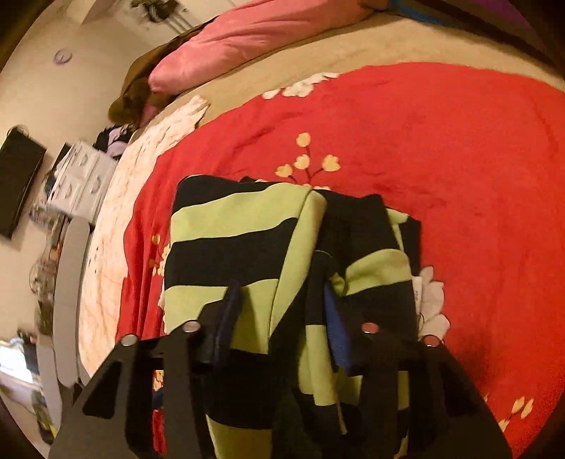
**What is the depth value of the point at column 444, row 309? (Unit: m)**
approximately 0.112m

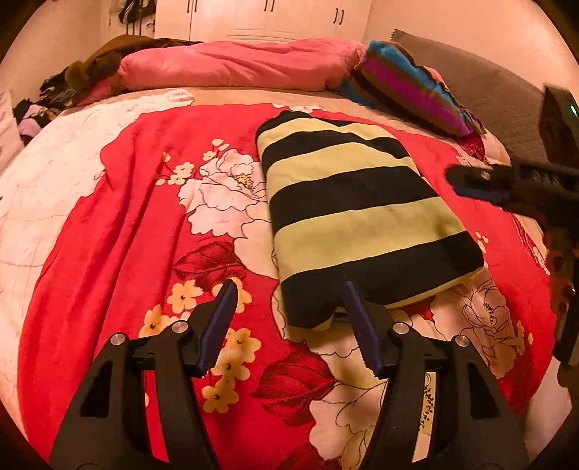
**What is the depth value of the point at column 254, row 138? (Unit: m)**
approximately 0.316m

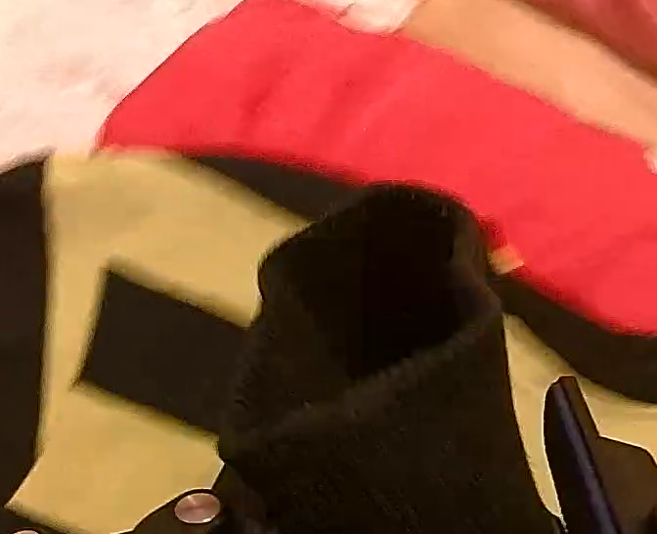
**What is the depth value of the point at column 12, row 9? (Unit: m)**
approximately 0.299m

